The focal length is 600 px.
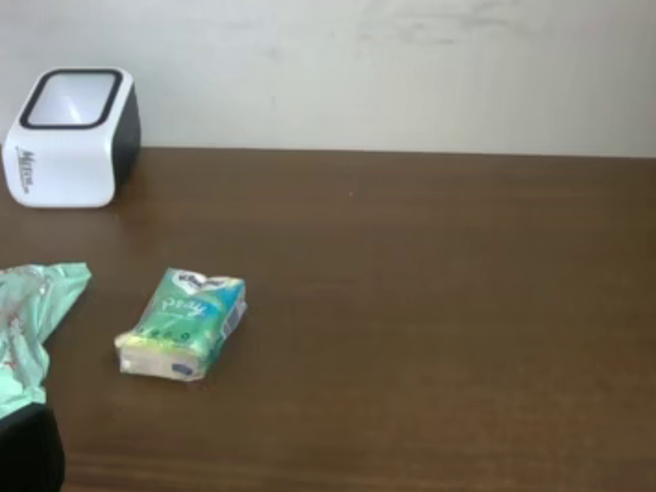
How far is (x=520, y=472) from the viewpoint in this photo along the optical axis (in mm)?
292

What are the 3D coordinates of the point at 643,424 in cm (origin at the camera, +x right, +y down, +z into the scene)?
(16.9, 9.5, 31.5)

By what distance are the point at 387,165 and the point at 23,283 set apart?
0.35 metres

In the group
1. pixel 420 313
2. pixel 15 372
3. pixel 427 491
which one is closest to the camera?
pixel 427 491

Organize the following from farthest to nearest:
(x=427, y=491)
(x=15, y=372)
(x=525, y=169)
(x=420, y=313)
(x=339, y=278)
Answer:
(x=525, y=169), (x=339, y=278), (x=420, y=313), (x=15, y=372), (x=427, y=491)

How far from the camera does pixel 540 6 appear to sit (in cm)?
54.5

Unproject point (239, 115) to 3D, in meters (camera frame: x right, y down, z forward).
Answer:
(-0.092, -0.136, 0.625)

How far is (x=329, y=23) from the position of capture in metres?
0.57

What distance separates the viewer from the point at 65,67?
609 mm

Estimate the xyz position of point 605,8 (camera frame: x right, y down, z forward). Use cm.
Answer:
(26.1, -22.4, 54.0)

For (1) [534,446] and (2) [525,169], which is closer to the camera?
(1) [534,446]

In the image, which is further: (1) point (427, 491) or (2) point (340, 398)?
(2) point (340, 398)

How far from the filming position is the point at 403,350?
1.209ft

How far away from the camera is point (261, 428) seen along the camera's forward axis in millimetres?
319

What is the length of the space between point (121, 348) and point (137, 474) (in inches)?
2.84

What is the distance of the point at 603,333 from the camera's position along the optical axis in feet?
1.24

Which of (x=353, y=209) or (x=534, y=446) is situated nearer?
(x=534, y=446)

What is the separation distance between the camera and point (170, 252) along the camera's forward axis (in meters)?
0.47

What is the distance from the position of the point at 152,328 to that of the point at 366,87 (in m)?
0.36

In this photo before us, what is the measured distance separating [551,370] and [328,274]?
167 mm

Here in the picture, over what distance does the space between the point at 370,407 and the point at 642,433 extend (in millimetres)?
143

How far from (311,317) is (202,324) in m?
0.08

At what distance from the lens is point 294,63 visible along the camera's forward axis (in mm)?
592
